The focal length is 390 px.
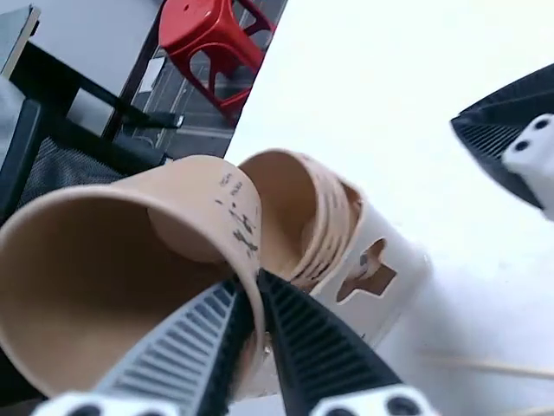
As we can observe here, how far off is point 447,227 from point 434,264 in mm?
32

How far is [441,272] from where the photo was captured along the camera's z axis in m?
0.309

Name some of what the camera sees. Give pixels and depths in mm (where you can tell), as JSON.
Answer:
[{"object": "brown paper cup", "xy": [130, 251], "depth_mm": 170}, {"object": "red stool", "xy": [216, 43]}, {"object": "basket", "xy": [372, 269]}]

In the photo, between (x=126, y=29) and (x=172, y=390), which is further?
(x=126, y=29)

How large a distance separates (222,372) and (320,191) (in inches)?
4.90

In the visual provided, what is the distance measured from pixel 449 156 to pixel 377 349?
6.65 inches

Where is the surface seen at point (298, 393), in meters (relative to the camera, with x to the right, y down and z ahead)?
(0.007, 0.042, 0.089)

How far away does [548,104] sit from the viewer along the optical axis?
0.494 ft

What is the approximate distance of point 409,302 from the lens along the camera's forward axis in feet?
1.032

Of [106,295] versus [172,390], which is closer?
[172,390]

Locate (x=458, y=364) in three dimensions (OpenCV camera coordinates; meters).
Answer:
(0.139, 0.117, 0.288)

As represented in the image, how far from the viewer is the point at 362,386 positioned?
8.8 centimetres

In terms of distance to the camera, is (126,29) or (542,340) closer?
(542,340)

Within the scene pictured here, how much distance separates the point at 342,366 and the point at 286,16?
45.9 cm

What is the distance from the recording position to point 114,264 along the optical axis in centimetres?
16.3

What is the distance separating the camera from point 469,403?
27.9 cm

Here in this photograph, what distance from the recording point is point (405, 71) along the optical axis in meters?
0.372

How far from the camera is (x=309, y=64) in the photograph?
433mm
